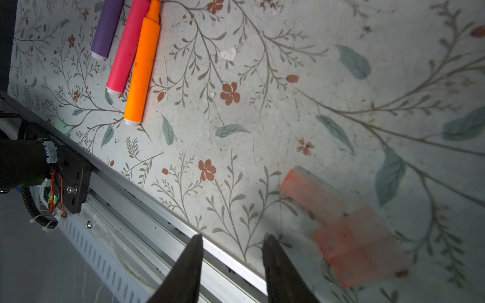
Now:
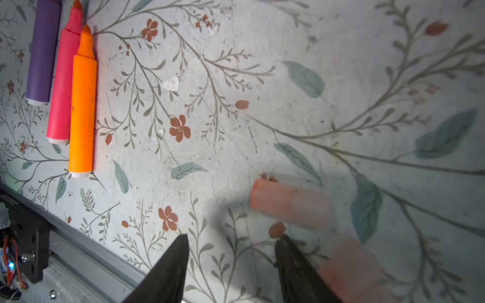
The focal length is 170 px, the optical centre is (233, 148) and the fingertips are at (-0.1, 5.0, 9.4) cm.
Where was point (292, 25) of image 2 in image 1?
[351, 14]
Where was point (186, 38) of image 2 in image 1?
[249, 15]
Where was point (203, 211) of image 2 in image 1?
[240, 167]
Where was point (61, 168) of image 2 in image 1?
[111, 117]
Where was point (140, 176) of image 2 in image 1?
[185, 131]
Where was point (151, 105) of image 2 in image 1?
[206, 71]
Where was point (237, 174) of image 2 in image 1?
[277, 138]
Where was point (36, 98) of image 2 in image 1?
[99, 53]
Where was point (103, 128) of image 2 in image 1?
[157, 87]
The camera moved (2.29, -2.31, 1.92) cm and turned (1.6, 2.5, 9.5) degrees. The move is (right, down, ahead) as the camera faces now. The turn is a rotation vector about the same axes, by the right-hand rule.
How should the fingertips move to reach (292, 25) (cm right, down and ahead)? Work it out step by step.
Same point in image 1: (351, 14)
Lens distortion: small
Corrected for the turn = (351, 14) rotated by (-1.6, -2.5, -9.5) degrees = (316, 9)
Parallax in x = 316 - 292 = 24 px
Pixels from centre = 316 - 233 = 83 px
Depth = (focal length * move right - pixels from centre * move ahead) / parallax = (170 * 2.29 - 83 * 1.92) / 24 = (389.3 - 159.36) / 24 = 229.94 / 24 = 9.6 cm
Right of the camera: about 3.3 cm
Down from the camera: about -6.5 cm
Offset = (right, down, depth) - fingertips = (3.3, -6.5, 9.6) - (-0.1, 5.0, 9.4) = (3.4, -11.5, 0.2) cm
Between the fingers? no
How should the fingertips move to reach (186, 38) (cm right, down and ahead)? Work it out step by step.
Same point in image 1: (249, 15)
Lens distortion: small
Corrected for the turn = (249, 15) rotated by (-1.6, -2.5, -9.5) degrees = (220, 22)
Parallax in x = 220 - 186 = 34 px
Pixels from centre = 220 - 233 = -13 px
Depth = (focal length * move right - pixels from centre * move ahead) / parallax = (170 * 2.29 - (-13) * 1.92) / 34 = (389.3 - (-24.96)) / 34 = 414.26 / 34 = 12.2 cm
Right of the camera: about -3.4 cm
Down from the camera: about -7.4 cm
Offset = (right, down, depth) - fingertips = (-3.4, -7.4, 12.2) - (-0.1, 5.0, 9.4) = (-3.3, -12.4, 2.8) cm
Between the fingers? no
